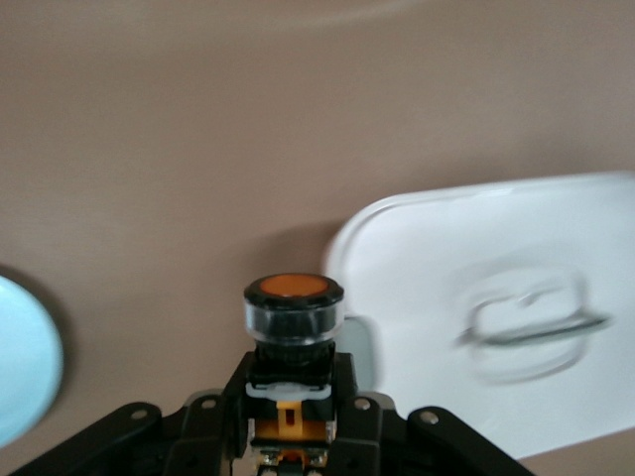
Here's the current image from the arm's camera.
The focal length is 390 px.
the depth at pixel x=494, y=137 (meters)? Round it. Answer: 0.47 m
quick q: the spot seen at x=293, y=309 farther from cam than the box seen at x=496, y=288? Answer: No
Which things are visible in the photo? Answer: A black gripper, an orange-topped cylindrical object, a white lid-like object with a handle, and a light blue round object.
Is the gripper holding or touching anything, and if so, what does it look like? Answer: The gripper appears to be holding a short, round object with a black and clear body and an orange top.
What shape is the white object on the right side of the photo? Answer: It appears to be rectangular with rounded corners.
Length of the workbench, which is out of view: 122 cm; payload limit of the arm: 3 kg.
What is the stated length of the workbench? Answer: 122 cm
